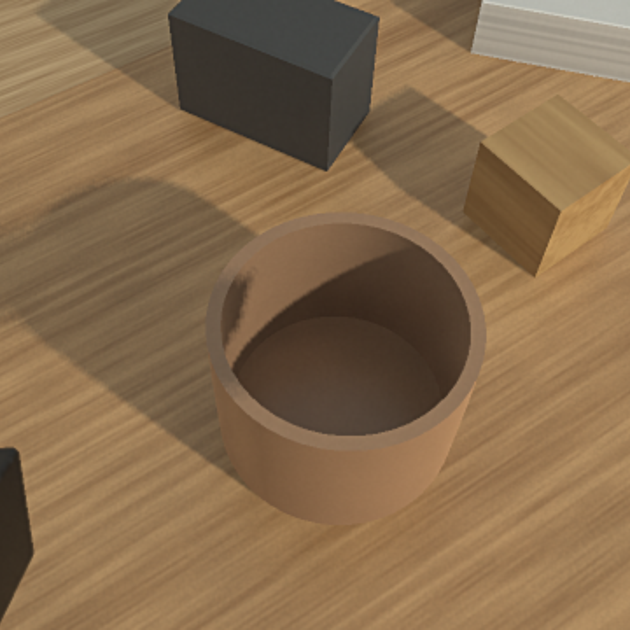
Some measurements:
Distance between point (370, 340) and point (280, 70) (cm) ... 6.9
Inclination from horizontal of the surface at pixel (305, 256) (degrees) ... 90
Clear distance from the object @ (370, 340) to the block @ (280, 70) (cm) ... 4.4
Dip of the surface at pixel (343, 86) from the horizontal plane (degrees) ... 90
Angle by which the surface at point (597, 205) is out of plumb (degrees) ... 0
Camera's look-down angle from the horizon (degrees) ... 57
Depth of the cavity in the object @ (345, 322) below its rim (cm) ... 3.5
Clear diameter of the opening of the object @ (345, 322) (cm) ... 4.7
